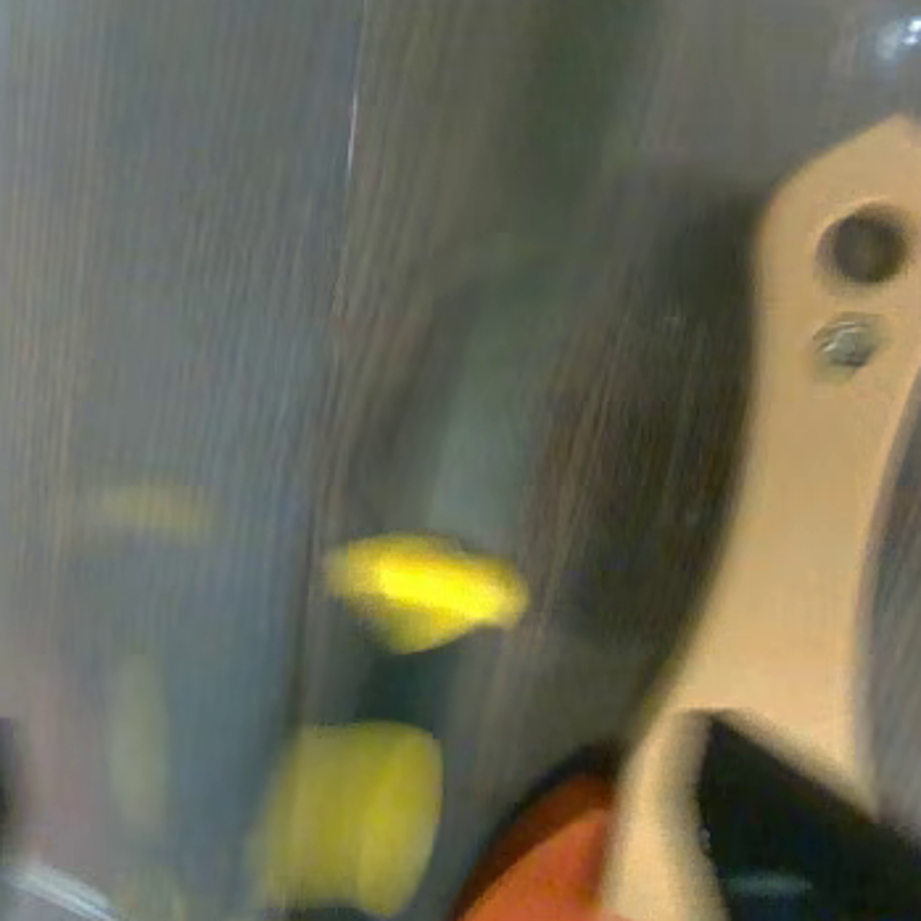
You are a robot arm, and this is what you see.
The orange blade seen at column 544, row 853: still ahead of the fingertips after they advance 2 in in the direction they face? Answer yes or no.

no

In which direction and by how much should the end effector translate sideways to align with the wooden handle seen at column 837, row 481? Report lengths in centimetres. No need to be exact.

right: 7 cm

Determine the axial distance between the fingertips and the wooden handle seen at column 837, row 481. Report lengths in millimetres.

43 mm

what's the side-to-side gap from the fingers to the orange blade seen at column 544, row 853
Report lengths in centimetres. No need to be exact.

right: 4 cm

